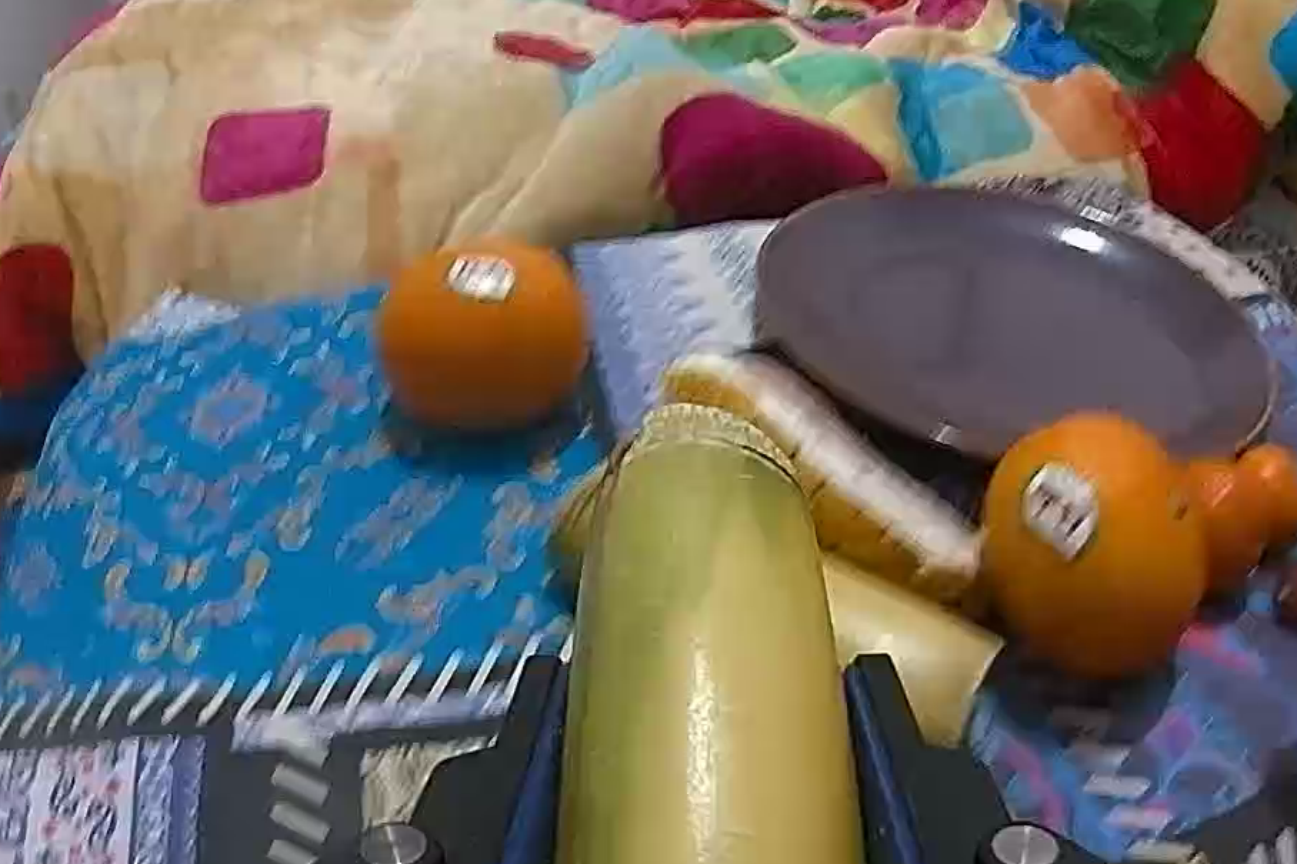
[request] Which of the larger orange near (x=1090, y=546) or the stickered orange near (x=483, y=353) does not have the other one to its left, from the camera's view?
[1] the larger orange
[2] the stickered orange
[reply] 2
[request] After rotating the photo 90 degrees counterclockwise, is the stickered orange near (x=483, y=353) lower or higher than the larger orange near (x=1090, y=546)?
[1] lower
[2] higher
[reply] 1
